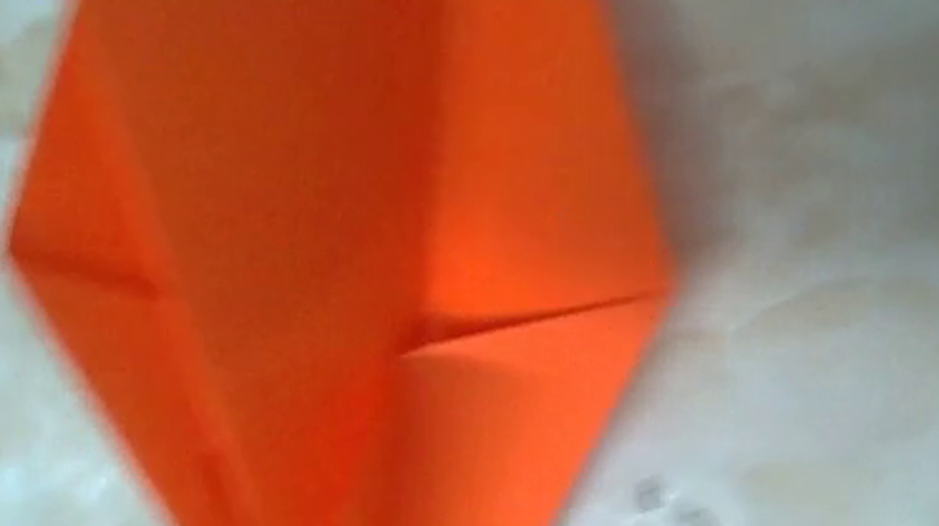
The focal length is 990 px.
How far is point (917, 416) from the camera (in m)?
0.151
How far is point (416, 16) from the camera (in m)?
0.164
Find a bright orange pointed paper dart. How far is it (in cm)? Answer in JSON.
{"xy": [336, 237], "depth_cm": 16.2}
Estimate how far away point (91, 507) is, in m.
0.224
